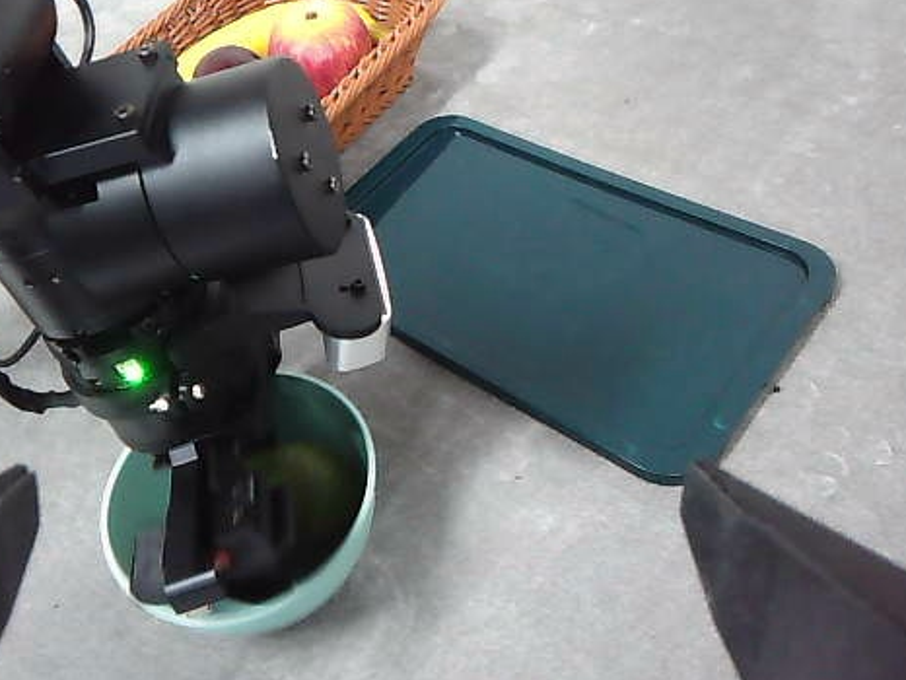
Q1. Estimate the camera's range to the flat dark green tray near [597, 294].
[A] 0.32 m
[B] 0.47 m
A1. [B] 0.47 m

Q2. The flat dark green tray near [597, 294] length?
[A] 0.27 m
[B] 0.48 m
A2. [A] 0.27 m

